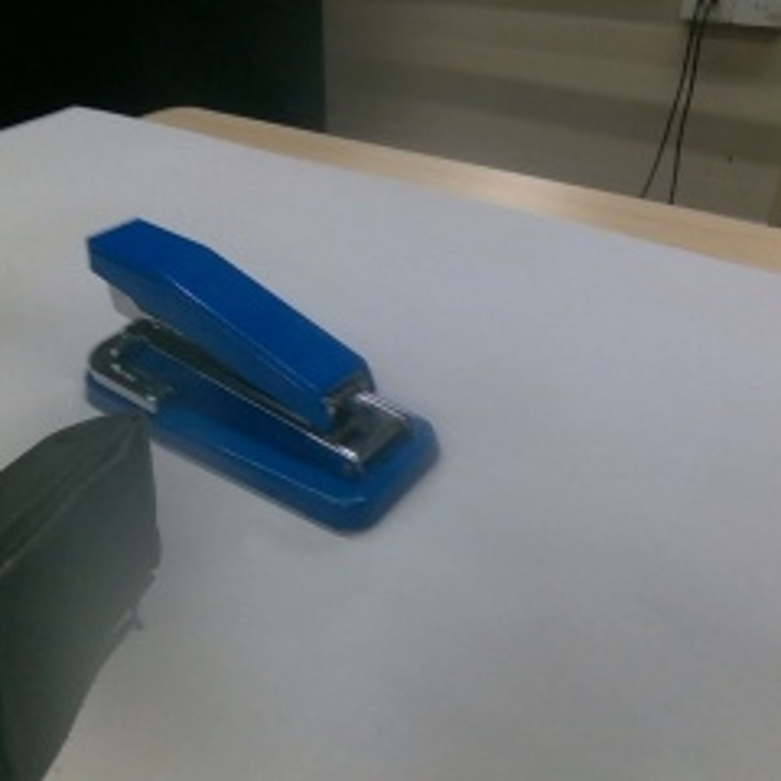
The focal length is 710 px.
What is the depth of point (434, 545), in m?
0.206
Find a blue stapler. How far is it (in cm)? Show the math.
Pixel: (252, 385)
Endpoints: (199, 458), (287, 306)
Size in the image = sqrt((287 - 199)^2 + (458 - 306)^2) = 176 px
Real size: about 5.7 cm
Depth = focal length * real size / size in the image = 710 * 5.7 / 176 = 23.0 cm
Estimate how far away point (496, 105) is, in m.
1.487
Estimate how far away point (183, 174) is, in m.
0.448
